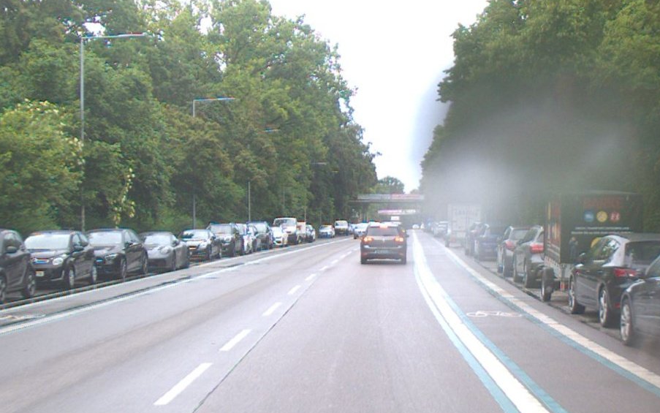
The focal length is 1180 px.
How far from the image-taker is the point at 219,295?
1031 inches

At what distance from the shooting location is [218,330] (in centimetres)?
1780

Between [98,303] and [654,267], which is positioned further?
[98,303]

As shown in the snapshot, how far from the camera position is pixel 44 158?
37.0 metres

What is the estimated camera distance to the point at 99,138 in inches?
1865

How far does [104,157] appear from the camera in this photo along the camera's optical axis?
146ft

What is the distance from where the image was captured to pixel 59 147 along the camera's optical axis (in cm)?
3868

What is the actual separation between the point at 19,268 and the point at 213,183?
1839 inches

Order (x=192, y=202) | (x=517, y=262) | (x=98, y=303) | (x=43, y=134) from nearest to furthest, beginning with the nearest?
(x=98, y=303), (x=517, y=262), (x=43, y=134), (x=192, y=202)

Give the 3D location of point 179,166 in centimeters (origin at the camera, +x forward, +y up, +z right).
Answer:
(6435, 205, -809)

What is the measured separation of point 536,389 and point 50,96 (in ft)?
129

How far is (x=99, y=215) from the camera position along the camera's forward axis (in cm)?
4933

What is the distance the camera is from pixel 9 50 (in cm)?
5056

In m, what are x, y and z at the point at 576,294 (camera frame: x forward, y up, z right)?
(21.19, -1.53, 4.48)

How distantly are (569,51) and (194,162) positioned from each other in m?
24.7

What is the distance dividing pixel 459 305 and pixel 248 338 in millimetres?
7310

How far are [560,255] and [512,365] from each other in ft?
37.1

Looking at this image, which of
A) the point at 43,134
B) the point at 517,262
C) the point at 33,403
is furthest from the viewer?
the point at 43,134

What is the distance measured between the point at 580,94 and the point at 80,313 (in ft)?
91.5

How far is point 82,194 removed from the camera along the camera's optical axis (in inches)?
1744

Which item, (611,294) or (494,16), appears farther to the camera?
(494,16)

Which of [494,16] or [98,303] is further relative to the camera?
[494,16]

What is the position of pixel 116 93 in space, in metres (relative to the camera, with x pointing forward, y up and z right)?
(47.30, 4.21, -8.39)
